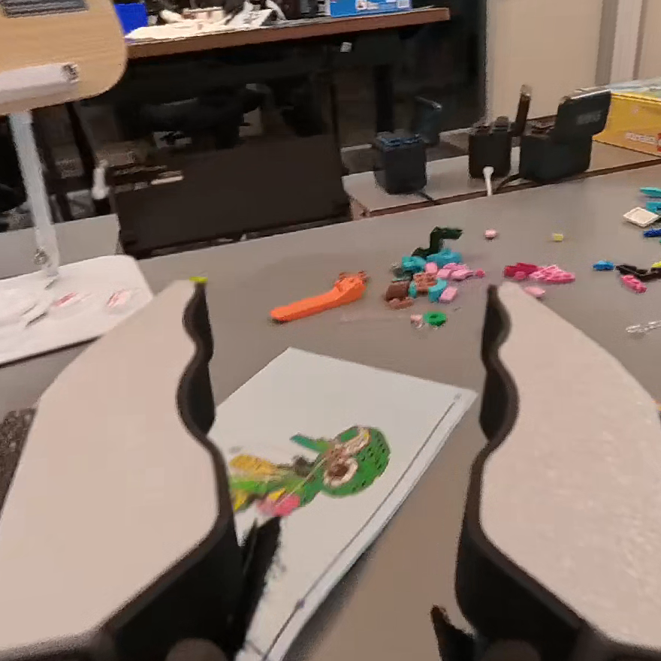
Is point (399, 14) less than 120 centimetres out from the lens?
no

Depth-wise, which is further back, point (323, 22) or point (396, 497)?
point (323, 22)

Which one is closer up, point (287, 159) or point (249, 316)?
point (249, 316)

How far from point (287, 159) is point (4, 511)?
~65.1 centimetres

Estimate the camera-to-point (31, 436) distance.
~8.6 centimetres

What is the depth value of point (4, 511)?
~7.5 centimetres

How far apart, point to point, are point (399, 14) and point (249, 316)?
~155.0 centimetres

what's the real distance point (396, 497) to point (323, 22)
~168.1 centimetres

